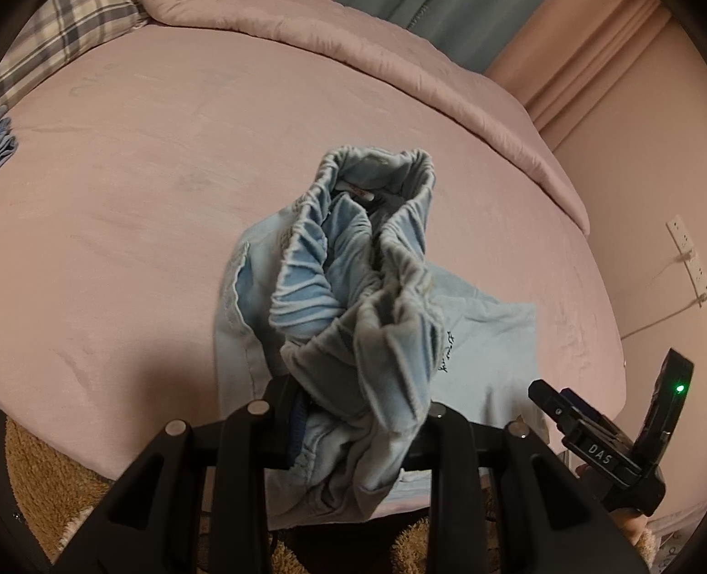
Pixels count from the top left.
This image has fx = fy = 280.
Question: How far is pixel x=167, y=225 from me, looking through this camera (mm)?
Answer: About 173 millimetres.

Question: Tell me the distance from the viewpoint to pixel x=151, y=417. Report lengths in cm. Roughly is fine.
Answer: About 12 centimetres.

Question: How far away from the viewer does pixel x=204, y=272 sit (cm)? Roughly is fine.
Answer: About 17 centimetres.

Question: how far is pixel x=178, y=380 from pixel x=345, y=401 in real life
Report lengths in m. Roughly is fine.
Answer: About 0.11 metres.

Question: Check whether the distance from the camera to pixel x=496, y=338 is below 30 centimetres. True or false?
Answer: True.

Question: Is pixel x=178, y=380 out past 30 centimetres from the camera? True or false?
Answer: False.

